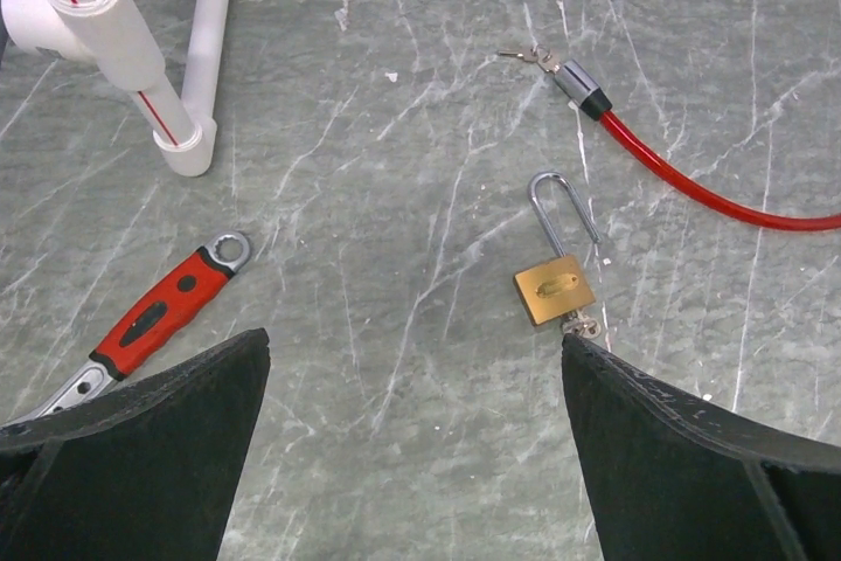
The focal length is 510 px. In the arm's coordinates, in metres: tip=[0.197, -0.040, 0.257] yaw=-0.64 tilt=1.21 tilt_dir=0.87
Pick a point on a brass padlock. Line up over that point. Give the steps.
Brass padlock: at (554, 289)
Spot straight below the gripper: (369, 408)
Offset right in the picture ≈ 0.144 m
Offset up in the picture ≈ 0.097 m
Picture right, in the arm's axes = (cos(yaw), sin(yaw)) = (cos(-0.64), sin(-0.64)) = (0.802, -0.597)
Picture up, in the arm's axes = (-sin(yaw), cos(yaw)) = (0.597, 0.802)
Move = offset right * picture right + offset up * picture up = 0.144 * (0.802, -0.597) + 0.097 * (0.597, 0.802) = (0.173, -0.008) m
Goal = tip + move = (0.197, -0.040) + (0.173, -0.008) = (0.370, -0.048) m
Distance to move = sqrt(0.173^2 + (-0.008)^2) = 0.173 m
Lined up before moving (within 0.02 m)? 0.173 >= 0.02, so no
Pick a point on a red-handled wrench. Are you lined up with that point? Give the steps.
Red-handled wrench: at (161, 312)
Spot straight below the gripper: (369, 408)
Offset right in the picture ≈ -0.153 m
Offset up in the picture ≈ 0.062 m
Picture right, in the arm's axes = (cos(yaw), sin(yaw)) = (cos(-0.64), sin(-0.64)) = (0.802, -0.597)
Picture up, in the arm's axes = (-sin(yaw), cos(yaw)) = (0.597, 0.802)
Move = offset right * picture right + offset up * picture up = -0.153 * (0.802, -0.597) + 0.062 * (0.597, 0.802) = (-0.086, 0.141) m
Goal = tip + move = (0.197, -0.040) + (-0.086, 0.141) = (0.111, 0.101) m
Distance to move = sqrt((-0.086)^2 + 0.141^2) = 0.165 m
Lined up (within 0.02 m)? 0.165 >= 0.02, so no
